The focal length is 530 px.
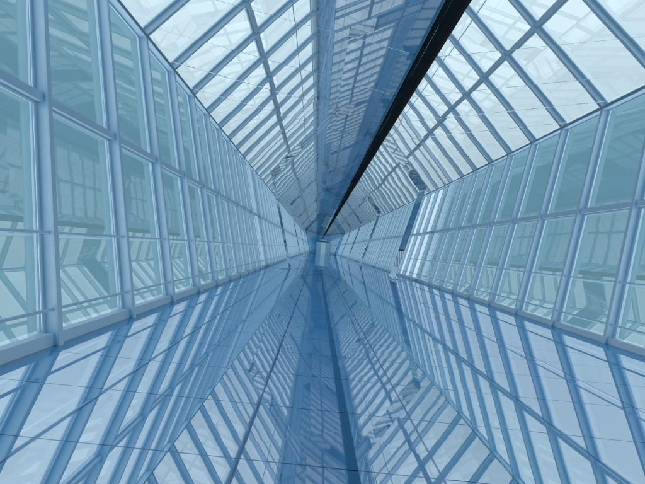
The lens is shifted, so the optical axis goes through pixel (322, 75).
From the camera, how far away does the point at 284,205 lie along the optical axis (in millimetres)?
43687

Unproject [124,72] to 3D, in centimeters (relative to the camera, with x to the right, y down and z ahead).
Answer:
(-1258, -23, 3386)

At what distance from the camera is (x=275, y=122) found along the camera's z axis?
14025 millimetres

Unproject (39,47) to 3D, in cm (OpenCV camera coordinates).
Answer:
(-295, -29, 557)

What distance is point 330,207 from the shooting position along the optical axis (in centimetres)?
3543

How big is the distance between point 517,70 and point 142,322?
6.16m

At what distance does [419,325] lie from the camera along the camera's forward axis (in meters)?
8.46

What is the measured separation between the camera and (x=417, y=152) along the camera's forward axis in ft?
49.1

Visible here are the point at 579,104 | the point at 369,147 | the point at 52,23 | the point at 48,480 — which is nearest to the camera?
the point at 48,480

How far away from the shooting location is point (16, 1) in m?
42.0

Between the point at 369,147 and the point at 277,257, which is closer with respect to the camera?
the point at 369,147

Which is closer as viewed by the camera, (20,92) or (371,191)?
(20,92)

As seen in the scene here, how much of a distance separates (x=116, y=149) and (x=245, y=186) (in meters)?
16.0

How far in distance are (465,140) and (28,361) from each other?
11.5 meters

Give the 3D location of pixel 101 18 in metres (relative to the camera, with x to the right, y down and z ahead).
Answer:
(-3.25, -0.84, 7.84)

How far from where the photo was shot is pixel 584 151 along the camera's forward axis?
3473cm

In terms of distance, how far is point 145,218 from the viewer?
77.8 ft

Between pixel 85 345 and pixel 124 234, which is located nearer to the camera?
pixel 85 345

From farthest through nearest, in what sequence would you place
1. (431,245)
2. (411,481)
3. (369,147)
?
1. (431,245)
2. (369,147)
3. (411,481)

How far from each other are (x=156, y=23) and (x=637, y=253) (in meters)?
33.9

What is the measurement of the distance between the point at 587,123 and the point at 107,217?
30.8 m

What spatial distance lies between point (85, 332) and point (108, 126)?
2798 mm

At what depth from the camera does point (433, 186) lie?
25401 millimetres
